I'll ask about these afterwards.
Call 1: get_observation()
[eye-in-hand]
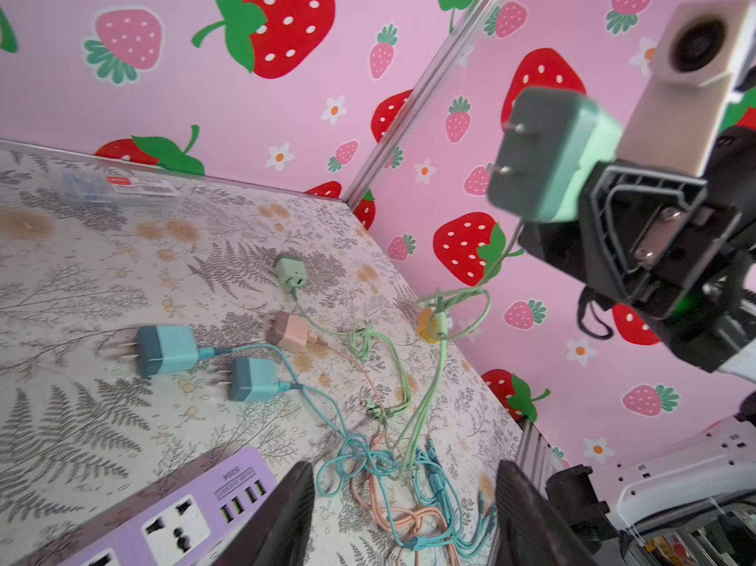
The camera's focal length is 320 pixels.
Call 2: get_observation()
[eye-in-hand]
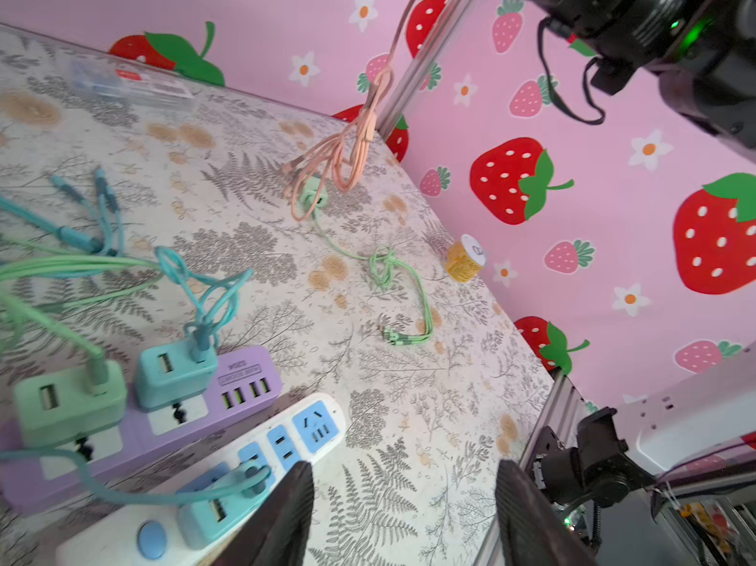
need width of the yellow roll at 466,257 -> 0.084 m
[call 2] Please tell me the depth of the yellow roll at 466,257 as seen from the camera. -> 0.618 m
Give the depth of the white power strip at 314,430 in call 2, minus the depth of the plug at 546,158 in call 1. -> 0.174 m
